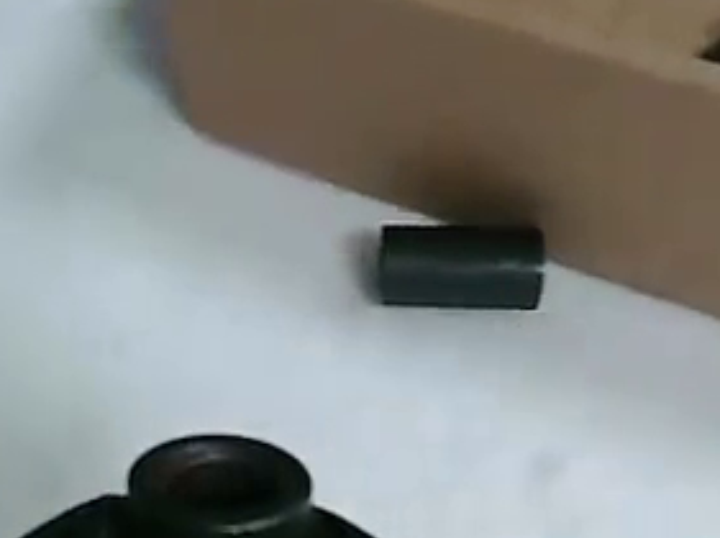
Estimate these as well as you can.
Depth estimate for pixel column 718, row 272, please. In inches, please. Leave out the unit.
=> 9.6
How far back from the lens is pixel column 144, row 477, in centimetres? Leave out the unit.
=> 12.8
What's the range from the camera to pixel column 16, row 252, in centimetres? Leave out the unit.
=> 26.3
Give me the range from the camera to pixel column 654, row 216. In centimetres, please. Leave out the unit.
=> 23.9
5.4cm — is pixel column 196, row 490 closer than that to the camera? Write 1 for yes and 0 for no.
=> 0
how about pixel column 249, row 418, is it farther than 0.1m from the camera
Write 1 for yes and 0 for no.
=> 1
